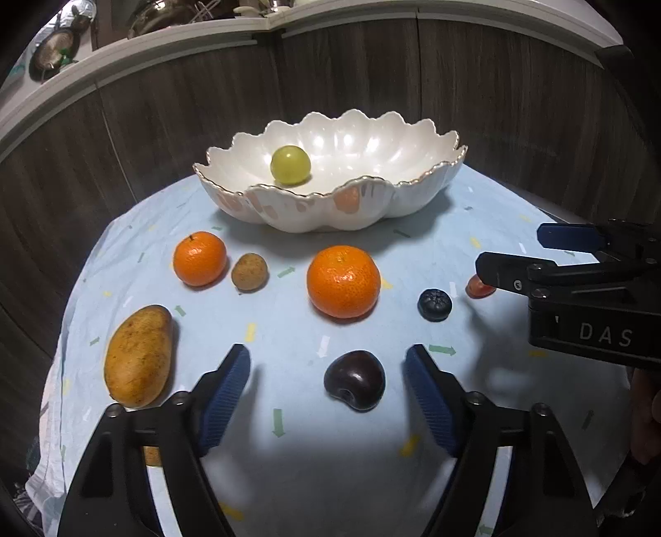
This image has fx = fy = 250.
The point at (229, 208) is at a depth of 188 mm.
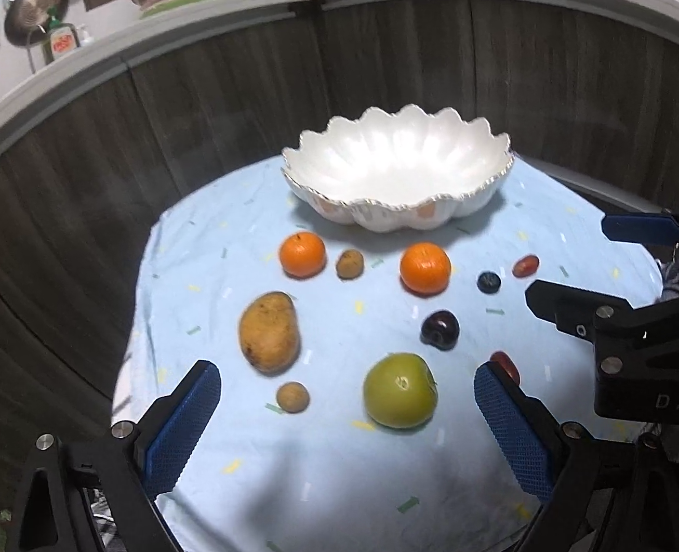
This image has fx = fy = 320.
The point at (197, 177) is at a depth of 552 mm.
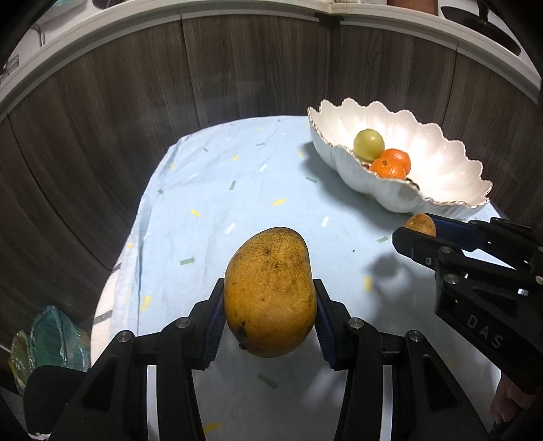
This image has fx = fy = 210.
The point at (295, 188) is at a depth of 243 mm.
